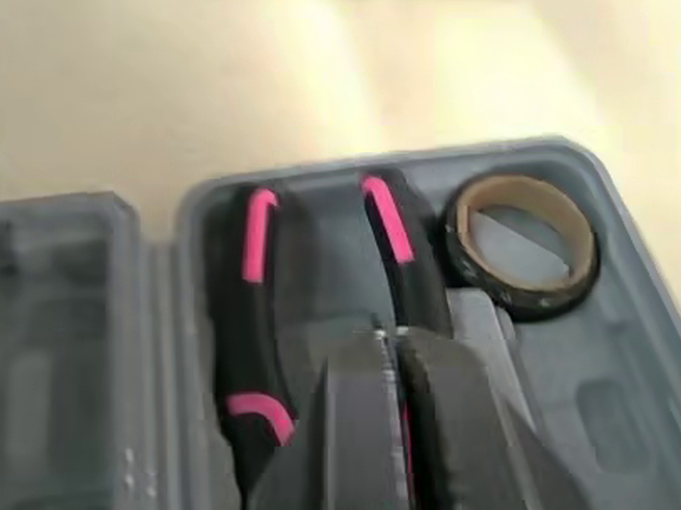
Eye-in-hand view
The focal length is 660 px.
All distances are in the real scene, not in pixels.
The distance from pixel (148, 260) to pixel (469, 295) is 7.7 centimetres.
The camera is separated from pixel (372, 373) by 7.4 centimetres.
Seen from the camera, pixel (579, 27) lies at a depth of 25.3 centimetres.
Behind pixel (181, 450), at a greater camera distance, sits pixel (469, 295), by 3.3 centimetres.
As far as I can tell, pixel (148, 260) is 15.3 centimetres from the camera.
